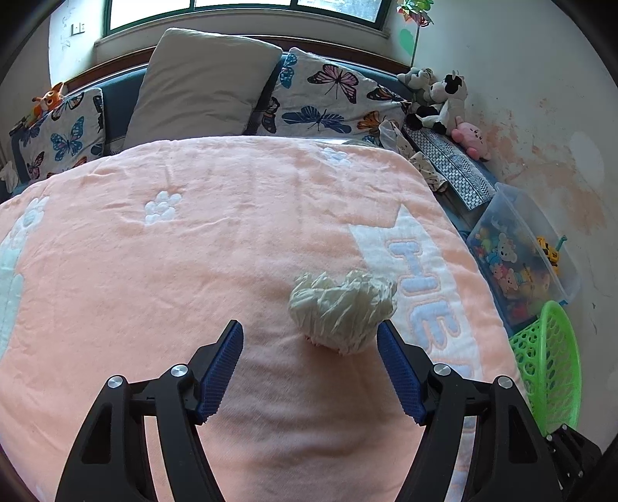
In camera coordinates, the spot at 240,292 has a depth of 16 centimetres.
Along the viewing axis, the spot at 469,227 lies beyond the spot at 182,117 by 11 centimetres.
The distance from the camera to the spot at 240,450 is 10 centimetres.
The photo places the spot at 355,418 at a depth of 13 centimetres.
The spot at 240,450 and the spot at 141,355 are 9 centimetres apart.
